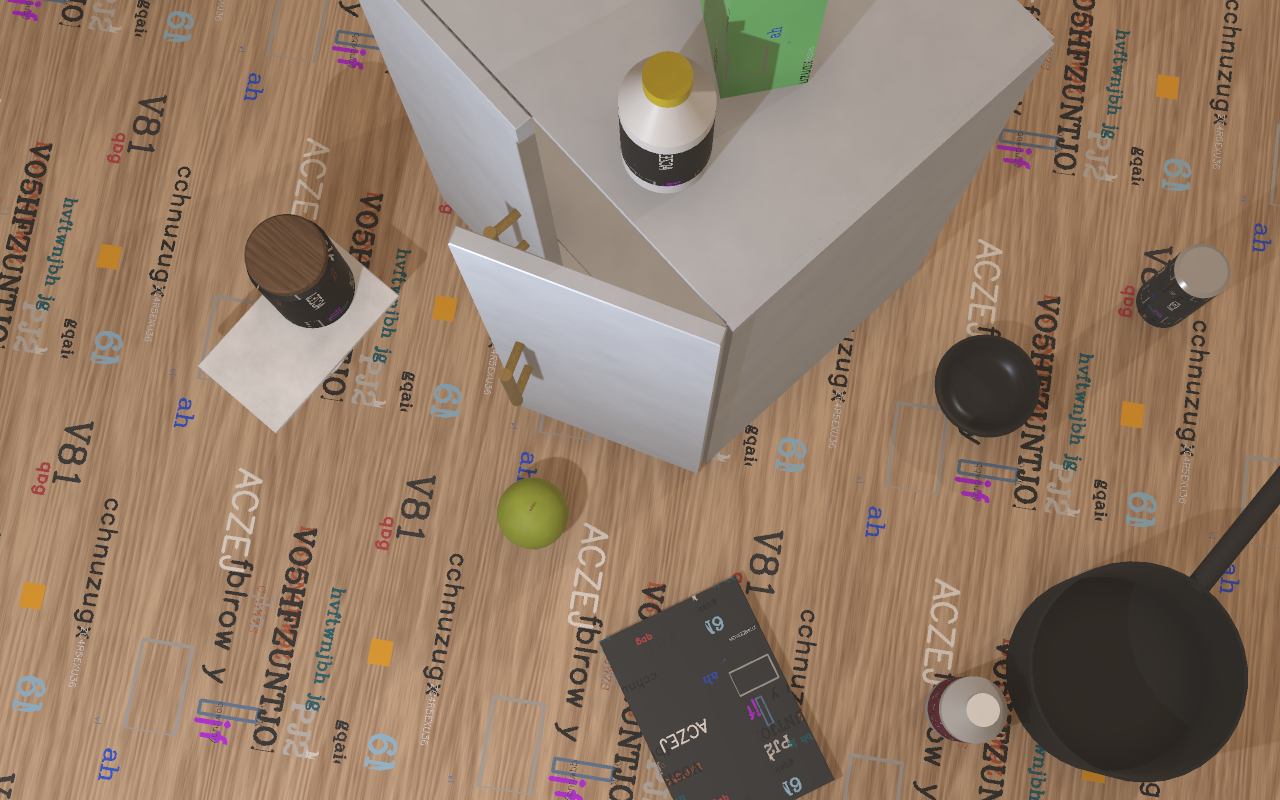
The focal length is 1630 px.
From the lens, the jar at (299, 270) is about 1.47 meters away.
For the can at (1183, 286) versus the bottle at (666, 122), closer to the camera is the bottle.
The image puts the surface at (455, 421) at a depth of 1.66 meters.
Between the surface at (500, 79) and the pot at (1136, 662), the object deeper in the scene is the pot at (1136, 662).
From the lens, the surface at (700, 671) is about 1.60 meters away.
